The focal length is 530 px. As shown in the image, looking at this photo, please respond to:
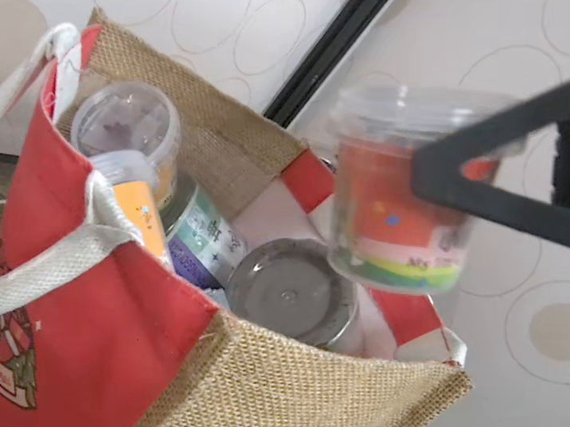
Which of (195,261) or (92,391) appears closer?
(92,391)

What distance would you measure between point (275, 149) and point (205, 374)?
23.9 cm

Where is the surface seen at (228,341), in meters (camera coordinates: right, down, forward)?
(-0.020, 0.041, 0.183)

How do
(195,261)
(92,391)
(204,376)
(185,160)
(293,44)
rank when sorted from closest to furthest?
(204,376)
(92,391)
(195,261)
(185,160)
(293,44)

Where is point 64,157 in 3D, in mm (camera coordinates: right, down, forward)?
(-90, -22, 210)

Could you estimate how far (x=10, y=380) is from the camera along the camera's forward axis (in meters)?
0.274

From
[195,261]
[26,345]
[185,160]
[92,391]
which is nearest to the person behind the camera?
[92,391]

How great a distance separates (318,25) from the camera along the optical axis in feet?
2.619

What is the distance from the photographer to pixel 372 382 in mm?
244

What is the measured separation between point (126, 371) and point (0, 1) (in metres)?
0.424

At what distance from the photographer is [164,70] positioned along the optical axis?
13.70 inches

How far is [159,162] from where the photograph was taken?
0.320 m

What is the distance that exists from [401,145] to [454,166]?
0.089ft

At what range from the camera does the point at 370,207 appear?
23.3 centimetres

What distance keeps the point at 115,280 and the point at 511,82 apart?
61.1 cm

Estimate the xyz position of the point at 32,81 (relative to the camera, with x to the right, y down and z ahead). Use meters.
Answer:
(-0.135, -0.068, 0.274)

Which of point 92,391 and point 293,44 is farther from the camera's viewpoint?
point 293,44

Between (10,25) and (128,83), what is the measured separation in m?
0.259

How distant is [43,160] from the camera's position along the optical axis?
0.221 metres

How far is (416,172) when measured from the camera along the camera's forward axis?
210 mm

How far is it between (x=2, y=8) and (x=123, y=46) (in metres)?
0.254

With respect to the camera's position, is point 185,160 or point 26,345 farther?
point 185,160

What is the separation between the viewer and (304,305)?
1.125 ft
